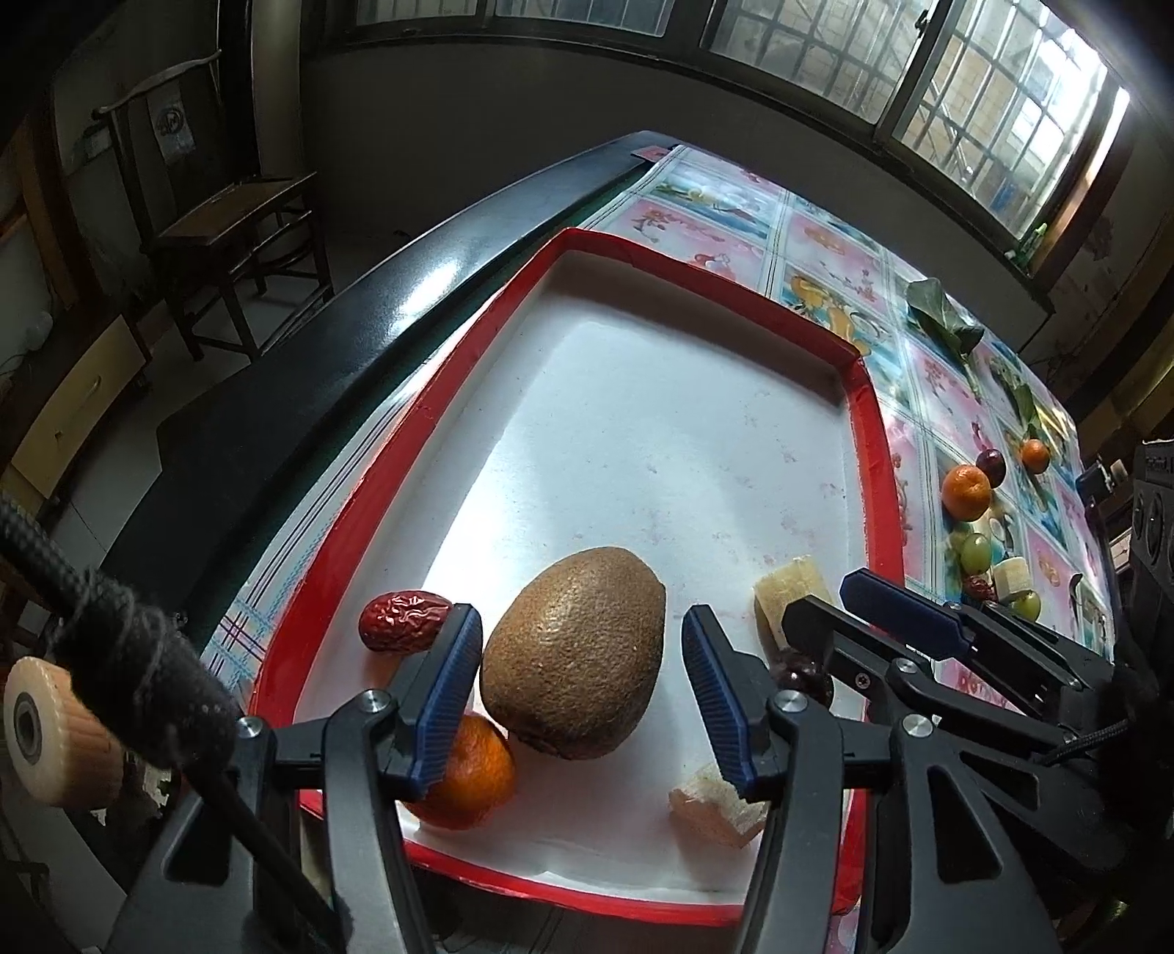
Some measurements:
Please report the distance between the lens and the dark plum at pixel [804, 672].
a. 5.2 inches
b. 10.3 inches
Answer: a
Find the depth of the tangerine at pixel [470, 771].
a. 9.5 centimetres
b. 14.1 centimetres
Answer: a
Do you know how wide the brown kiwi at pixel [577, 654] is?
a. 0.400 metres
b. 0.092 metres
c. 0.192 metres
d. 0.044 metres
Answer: d
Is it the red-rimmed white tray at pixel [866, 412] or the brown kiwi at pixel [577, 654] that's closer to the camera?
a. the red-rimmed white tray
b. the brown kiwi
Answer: b
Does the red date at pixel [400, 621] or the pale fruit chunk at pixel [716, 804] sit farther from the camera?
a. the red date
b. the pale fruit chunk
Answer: a
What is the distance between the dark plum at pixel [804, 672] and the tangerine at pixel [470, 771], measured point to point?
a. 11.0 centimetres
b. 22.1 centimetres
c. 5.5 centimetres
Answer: a
